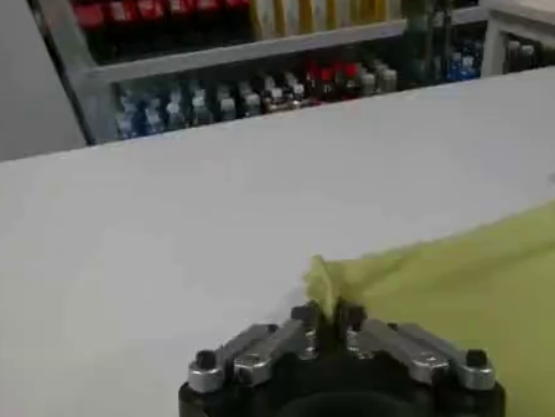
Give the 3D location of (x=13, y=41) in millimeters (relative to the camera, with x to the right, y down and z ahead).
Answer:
(-959, -606, 1550)

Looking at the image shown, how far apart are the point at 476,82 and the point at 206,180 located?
37.3 centimetres

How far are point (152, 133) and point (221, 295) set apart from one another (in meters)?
1.017

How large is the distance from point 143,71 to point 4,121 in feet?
3.083

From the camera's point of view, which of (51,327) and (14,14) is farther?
(14,14)

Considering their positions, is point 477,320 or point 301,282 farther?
point 301,282

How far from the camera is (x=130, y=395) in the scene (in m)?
0.212

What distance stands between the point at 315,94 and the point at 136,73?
0.497 m

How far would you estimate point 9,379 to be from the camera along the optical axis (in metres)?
0.233

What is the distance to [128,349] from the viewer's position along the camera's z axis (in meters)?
0.238

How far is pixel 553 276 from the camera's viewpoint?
0.231m

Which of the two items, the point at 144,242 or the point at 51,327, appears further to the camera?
the point at 144,242

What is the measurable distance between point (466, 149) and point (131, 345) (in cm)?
32.3

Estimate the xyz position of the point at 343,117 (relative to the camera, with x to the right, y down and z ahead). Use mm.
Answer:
(78, -106, 474)

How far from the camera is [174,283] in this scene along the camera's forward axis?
27.8cm

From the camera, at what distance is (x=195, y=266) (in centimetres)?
29.1

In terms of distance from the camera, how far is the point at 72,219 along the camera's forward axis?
0.368 m

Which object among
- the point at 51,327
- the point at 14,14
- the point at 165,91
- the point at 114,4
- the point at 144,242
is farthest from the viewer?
the point at 14,14

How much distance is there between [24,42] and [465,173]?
1.726 m

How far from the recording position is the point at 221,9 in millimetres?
1087

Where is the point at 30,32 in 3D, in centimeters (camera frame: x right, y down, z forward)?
(-89.3, -63.5, 154.1)

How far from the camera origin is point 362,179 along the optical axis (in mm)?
355

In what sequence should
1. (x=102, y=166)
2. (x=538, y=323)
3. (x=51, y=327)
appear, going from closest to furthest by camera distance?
(x=538, y=323)
(x=51, y=327)
(x=102, y=166)
